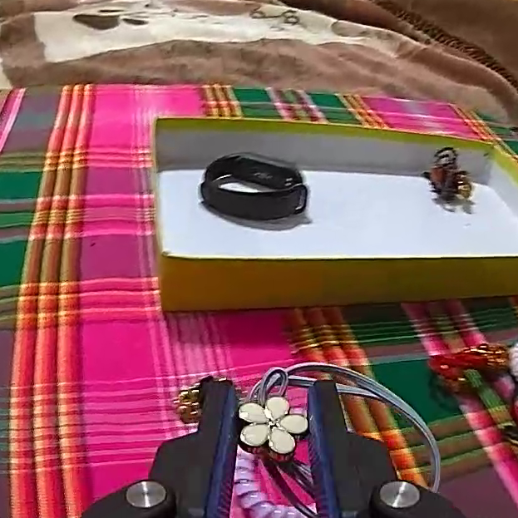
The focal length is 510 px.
the move from the yellow-rimmed box at pixel (x=375, y=239) to the black wristband at pixel (x=283, y=194) in camera left/right, up/down, forward/back? A rough figure will do.
6 centimetres left, 3 centimetres up, 1 centimetre back.

So the gripper opens to 3 centimetres. Is the black wristband narrow enough for it? Reply YES or NO.
NO.

